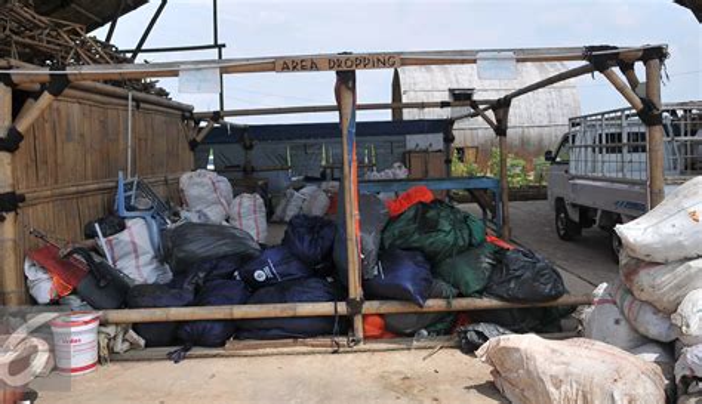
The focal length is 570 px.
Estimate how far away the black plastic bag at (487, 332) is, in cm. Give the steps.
Edge pixels: (461, 351), (506, 328)
True size ≈ 34.8 cm
Size in the image = √((506 − 461)² + (351 − 328)²) = 51 px
Depth = focal length × true size ÷ size in the image = 570 × 34.8 ÷ 51 = 388.9 cm
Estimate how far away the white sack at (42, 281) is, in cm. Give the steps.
Edge pixels: (28, 257), (40, 304)
True size ≈ 35.4 cm
Size in the image = √((40 − 28)² + (304 − 257)²) = 49 px
Depth = focal length × true size ÷ size in the image = 570 × 35.4 ÷ 49 = 411.8 cm
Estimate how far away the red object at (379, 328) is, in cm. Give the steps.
Edge pixels: (363, 335), (394, 335)
True size ≈ 23.0 cm
Size in the image = 394 − 363 = 31 px
Depth = focal length × true size ÷ size in the image = 570 × 23.0 ÷ 31 = 422.9 cm
